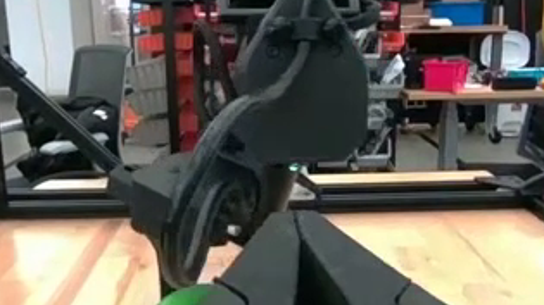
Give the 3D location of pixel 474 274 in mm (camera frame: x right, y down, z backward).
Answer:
(200, 122, -573)

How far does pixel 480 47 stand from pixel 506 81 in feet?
4.52

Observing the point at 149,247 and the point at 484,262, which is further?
the point at 149,247

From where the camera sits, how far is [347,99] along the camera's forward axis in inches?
10.08

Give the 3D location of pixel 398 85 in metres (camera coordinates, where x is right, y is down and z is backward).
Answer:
(0.500, -0.271, -2.265)

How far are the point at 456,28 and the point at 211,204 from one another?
11.792 feet

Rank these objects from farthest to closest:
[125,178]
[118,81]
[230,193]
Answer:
[118,81] > [125,178] > [230,193]

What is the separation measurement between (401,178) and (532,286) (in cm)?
32.0

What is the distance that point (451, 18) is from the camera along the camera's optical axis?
12.116 feet

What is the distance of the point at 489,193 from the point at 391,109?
1567 mm

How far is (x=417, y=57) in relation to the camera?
7.698 feet

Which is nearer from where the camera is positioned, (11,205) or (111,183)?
(111,183)

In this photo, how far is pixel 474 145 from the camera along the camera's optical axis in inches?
140.04

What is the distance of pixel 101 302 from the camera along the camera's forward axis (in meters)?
0.52

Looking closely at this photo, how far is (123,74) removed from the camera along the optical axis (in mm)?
2294

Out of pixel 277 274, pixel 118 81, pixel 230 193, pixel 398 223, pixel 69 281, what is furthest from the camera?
pixel 118 81

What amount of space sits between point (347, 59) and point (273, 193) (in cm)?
9.0

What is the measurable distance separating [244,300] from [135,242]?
2.039 feet

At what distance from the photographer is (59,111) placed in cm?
70.9

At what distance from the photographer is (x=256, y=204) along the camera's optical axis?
0.30 m

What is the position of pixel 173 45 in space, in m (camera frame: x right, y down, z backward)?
(-0.467, -0.503, -2.589)

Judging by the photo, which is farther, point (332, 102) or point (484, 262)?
point (484, 262)

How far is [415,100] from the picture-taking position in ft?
7.46
